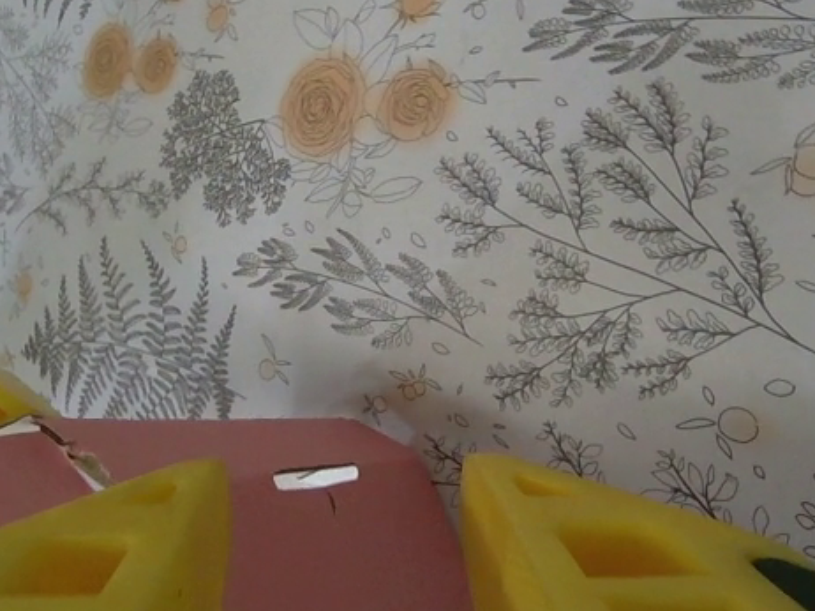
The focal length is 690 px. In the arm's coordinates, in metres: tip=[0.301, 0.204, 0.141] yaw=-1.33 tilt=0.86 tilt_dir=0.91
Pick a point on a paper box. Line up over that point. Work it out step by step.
Paper box: pixel (341, 565)
Spot straight below the gripper: (606, 418)
Offset right in the image: about -0.047 m
Offset up in the image: about -0.031 m
Image right, in the arm's axes = (cos(yaw), sin(yaw)) = (cos(-1.33), sin(-1.33)) = (0.238, -0.971)
Image up, in the arm's axes = (-sin(yaw), cos(yaw)) = (0.971, 0.238)
Move = offset right * image right + offset up * image up = -0.047 * (0.238, -0.971) + (-0.031) * (0.971, 0.238) = (-0.041, 0.038) m
Target = tip + move = (0.301, 0.204) + (-0.041, 0.038) = (0.260, 0.242) m
Length of the move = sqrt((-0.041)^2 + 0.038^2) = 0.056 m
Lined up before moving (within 0.02 m)? 0.056 >= 0.02, so no
